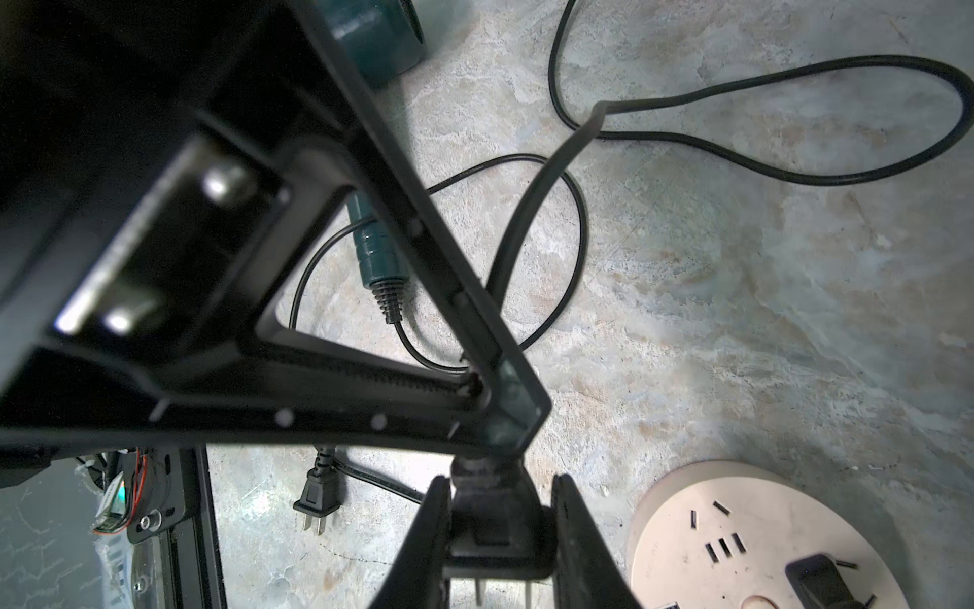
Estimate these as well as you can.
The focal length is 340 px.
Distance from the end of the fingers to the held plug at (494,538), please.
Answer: 0.6 inches.
